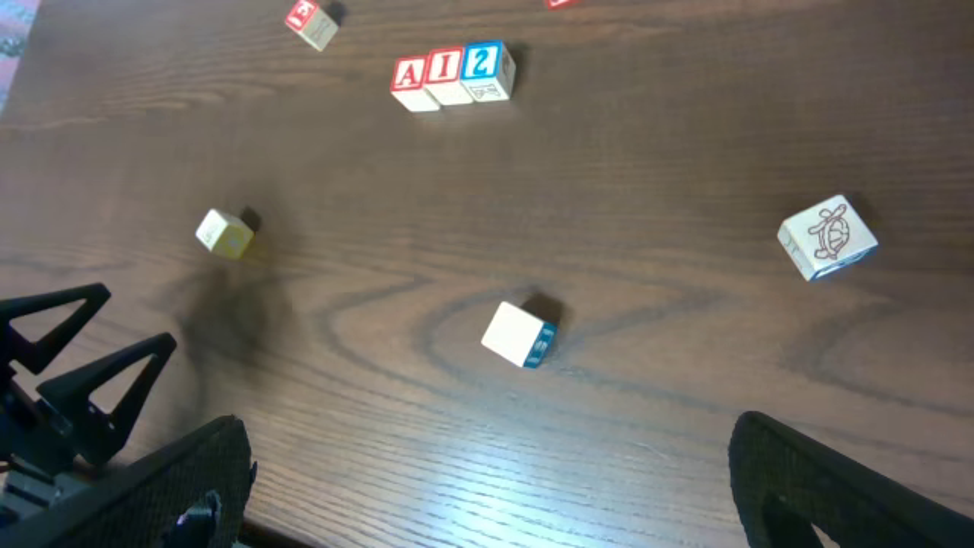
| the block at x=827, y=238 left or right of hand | right |
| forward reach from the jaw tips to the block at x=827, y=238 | 6.2 in |
